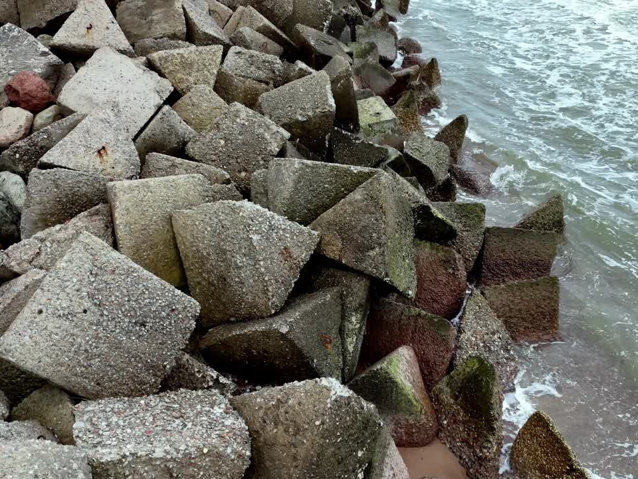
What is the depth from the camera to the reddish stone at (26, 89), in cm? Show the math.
Edge pixels: (4, 91), (52, 91)
Real span across the view ≈ 33.4 cm
Span in the image = 52 - 4 = 48 px
Focal length ≈ 550 px
Distance = focal length · real span / span in the image = 550 · 33.4 / 48 = 382.7 cm
